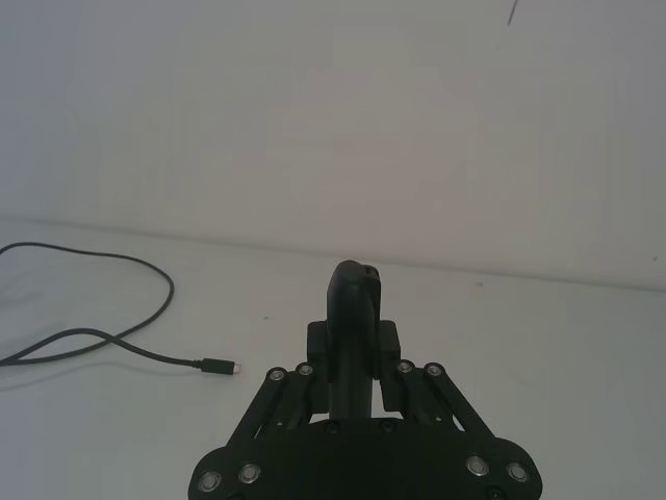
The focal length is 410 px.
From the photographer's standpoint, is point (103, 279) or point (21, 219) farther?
point (21, 219)

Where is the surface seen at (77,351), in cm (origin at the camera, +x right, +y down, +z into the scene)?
(-22.2, 8.9, 35.7)

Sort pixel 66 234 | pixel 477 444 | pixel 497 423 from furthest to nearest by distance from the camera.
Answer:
pixel 66 234
pixel 497 423
pixel 477 444

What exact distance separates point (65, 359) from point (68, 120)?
31.7 cm

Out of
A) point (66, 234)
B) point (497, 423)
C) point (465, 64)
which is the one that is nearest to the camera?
point (497, 423)

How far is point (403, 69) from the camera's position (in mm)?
424

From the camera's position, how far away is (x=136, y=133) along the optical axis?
504 millimetres

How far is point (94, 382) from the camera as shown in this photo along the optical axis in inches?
12.99

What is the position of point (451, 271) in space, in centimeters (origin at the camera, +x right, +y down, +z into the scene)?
(15.0, 2.6, 50.9)

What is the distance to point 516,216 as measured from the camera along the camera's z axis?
48.1 centimetres

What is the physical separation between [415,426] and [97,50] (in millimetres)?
530

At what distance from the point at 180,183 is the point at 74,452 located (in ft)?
1.105

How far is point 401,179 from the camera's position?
1.578ft

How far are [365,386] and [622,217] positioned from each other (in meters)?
0.458

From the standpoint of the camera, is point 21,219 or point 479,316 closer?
point 479,316

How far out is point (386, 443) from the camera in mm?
104

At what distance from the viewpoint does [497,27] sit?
39.4cm

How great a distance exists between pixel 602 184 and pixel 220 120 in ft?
1.443

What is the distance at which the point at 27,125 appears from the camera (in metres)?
0.517

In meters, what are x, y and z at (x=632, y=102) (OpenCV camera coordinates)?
(0.306, -0.150, 0.411)

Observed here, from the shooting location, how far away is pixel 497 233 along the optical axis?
49.4 centimetres

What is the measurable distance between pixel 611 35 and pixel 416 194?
0.237 metres

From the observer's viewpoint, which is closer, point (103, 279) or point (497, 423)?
point (497, 423)
